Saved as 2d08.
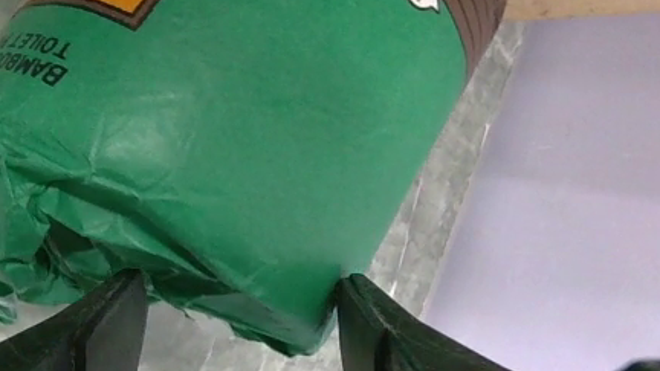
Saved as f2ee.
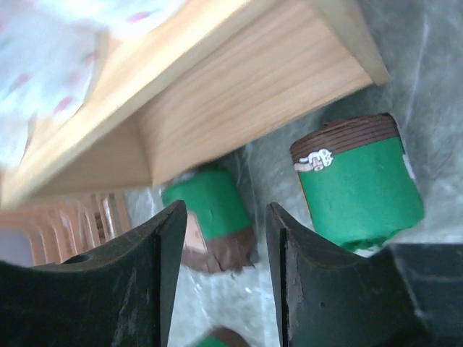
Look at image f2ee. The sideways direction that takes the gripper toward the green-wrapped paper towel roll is right.
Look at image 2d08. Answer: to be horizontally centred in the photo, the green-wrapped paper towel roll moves right.
